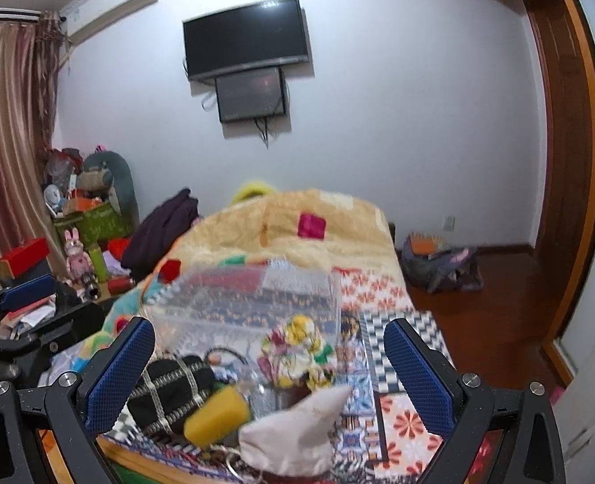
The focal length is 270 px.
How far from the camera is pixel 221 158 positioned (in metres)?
1.602

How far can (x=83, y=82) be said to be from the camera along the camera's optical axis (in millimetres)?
1367

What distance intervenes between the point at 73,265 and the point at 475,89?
243.5 cm

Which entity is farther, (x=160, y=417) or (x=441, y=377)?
(x=160, y=417)

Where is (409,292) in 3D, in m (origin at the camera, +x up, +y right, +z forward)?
(-0.273, 0.623, 1.415)

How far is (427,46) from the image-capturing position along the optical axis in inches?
47.69

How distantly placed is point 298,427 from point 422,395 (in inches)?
6.37

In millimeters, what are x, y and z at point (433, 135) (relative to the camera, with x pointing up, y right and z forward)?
(638, 842, 1442)

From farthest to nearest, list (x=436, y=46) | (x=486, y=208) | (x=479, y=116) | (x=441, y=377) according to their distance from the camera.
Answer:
1. (x=486, y=208)
2. (x=479, y=116)
3. (x=436, y=46)
4. (x=441, y=377)

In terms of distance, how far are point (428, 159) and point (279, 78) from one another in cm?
99.3

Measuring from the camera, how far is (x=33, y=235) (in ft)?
3.947

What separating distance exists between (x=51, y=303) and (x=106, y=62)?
5.727ft

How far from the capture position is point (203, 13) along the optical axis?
1205 millimetres

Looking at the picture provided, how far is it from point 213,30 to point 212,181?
0.982 meters

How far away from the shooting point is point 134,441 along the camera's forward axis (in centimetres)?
20.1

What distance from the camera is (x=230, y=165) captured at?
1618 mm

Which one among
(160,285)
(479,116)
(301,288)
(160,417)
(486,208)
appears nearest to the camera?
(160,417)

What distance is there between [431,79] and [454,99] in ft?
0.625

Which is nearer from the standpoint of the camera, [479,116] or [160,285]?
[160,285]

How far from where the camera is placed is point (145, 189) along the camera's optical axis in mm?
1708

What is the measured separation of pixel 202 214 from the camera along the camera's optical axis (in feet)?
5.771

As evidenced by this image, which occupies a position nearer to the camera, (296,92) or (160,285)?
(160,285)

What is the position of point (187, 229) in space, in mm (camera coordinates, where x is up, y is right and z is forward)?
(50, -419, 994)
